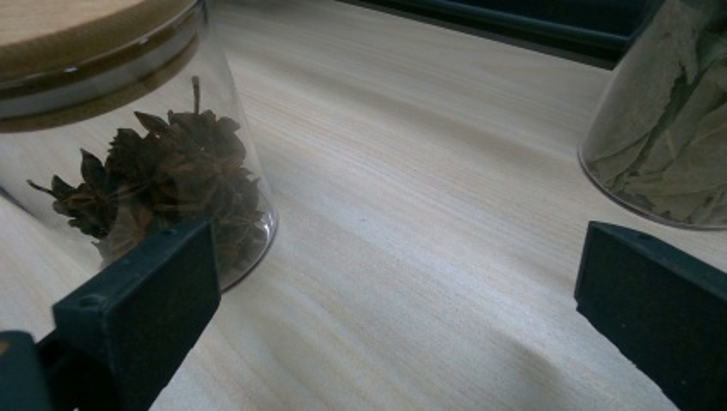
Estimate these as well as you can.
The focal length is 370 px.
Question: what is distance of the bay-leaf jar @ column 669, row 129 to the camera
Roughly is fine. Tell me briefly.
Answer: 11 centimetres.

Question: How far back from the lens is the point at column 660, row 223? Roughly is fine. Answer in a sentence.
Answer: I'd say 13 centimetres.

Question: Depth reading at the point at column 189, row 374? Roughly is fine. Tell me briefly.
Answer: Approximately 11 centimetres.

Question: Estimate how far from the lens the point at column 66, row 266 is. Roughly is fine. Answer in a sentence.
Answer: Its depth is about 13 centimetres.

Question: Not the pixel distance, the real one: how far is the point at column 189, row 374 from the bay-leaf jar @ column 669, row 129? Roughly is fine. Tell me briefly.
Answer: Roughly 16 centimetres in a straight line.

